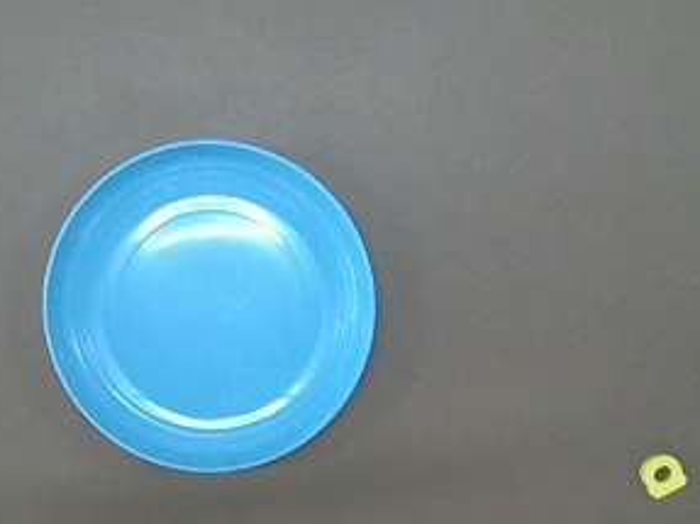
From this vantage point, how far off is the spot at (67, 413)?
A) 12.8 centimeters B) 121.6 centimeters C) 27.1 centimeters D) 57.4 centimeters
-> D) 57.4 centimeters
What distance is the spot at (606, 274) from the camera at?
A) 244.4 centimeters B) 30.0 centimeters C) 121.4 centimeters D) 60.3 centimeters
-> D) 60.3 centimeters
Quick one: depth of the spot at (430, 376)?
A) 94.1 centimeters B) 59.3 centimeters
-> B) 59.3 centimeters
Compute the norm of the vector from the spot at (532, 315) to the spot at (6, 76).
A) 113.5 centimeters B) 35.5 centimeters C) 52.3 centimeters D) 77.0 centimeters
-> B) 35.5 centimeters
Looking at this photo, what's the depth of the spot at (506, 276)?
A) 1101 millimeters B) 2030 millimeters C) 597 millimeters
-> C) 597 millimeters
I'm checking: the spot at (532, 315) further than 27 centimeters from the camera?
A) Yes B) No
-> A) Yes
